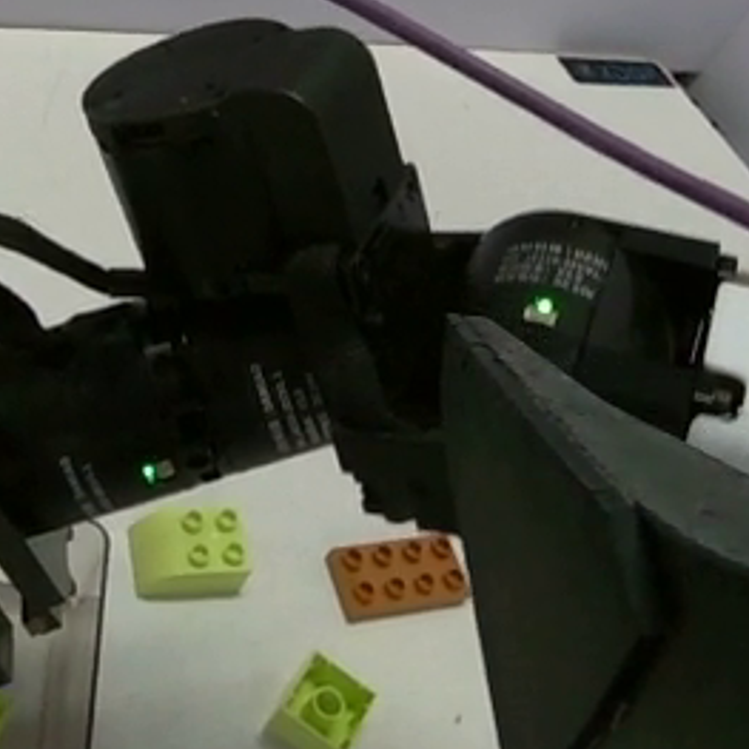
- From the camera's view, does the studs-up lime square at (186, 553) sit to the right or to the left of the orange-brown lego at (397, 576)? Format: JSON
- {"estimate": "left"}
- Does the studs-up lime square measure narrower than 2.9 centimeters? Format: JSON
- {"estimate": false}
